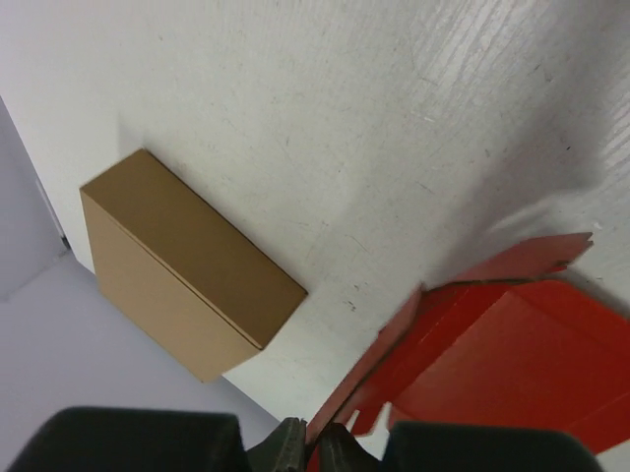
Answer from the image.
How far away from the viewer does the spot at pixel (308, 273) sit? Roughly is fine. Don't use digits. three hundred twenty-nine millimetres
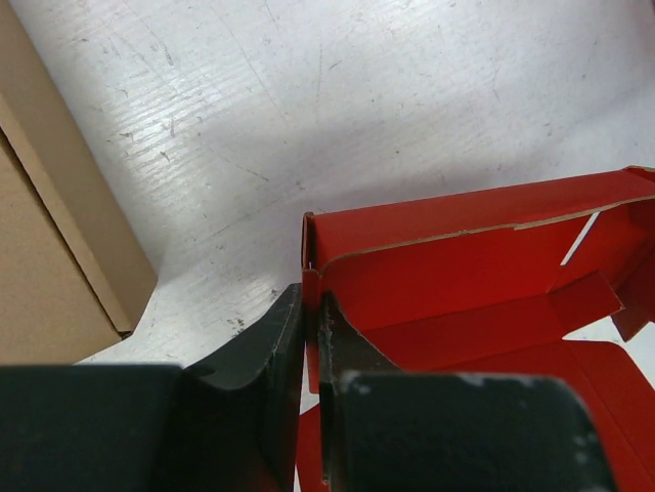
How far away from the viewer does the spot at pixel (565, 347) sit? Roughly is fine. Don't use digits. one hundred eighty-one millimetres
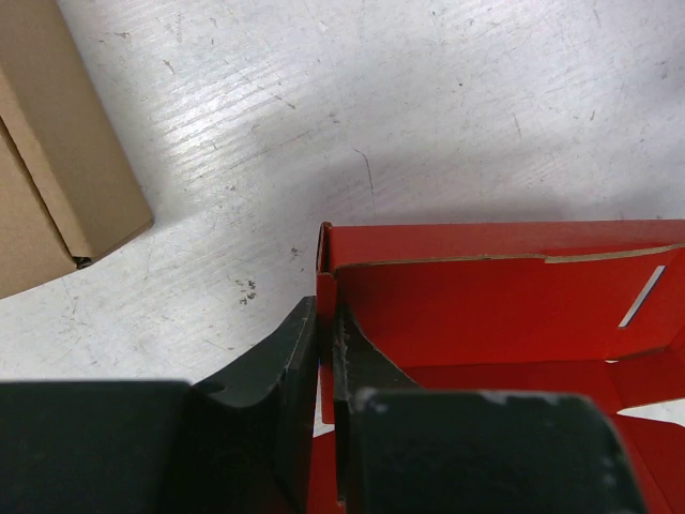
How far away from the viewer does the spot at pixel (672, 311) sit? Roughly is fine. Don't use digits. one hundred seventy-two millimetres
